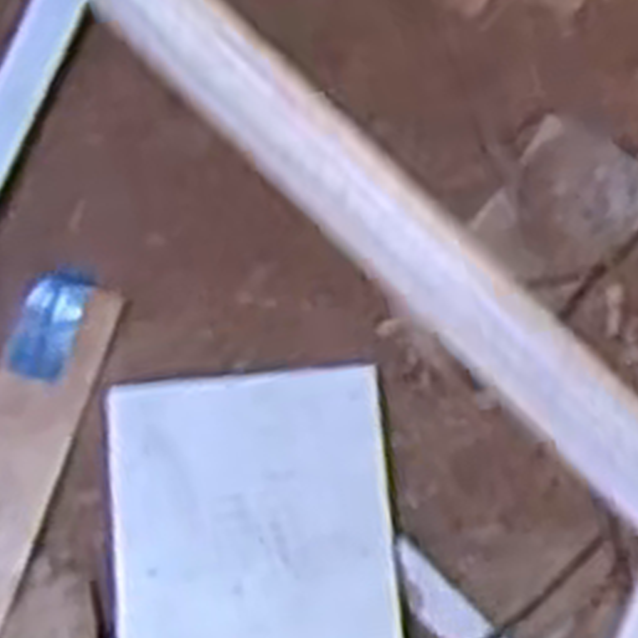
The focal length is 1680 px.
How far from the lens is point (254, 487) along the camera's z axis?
4.006 ft

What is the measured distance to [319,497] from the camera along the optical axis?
121.7 centimetres

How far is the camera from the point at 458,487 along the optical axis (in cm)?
122.5

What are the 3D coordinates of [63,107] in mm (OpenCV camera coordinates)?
(-204, -168, 1347)

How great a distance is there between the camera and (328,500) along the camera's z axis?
121.7 cm

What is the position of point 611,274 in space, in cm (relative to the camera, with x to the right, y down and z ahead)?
(22.8, -3.5, 130.9)

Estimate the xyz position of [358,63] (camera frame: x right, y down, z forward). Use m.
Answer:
(0.032, -0.207, 1.370)

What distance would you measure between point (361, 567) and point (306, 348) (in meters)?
0.19

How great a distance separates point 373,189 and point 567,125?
915 mm

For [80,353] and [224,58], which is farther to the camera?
[80,353]

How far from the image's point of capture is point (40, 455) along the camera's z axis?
4.106ft

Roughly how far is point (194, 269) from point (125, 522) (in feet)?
0.71

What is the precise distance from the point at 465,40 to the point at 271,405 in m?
0.35

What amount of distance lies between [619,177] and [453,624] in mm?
389

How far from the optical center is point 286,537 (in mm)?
1210

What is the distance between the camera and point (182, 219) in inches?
52.64

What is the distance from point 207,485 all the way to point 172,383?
8.3 cm

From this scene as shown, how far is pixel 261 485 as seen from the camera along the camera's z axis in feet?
4.01

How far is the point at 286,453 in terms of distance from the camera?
122.8 cm
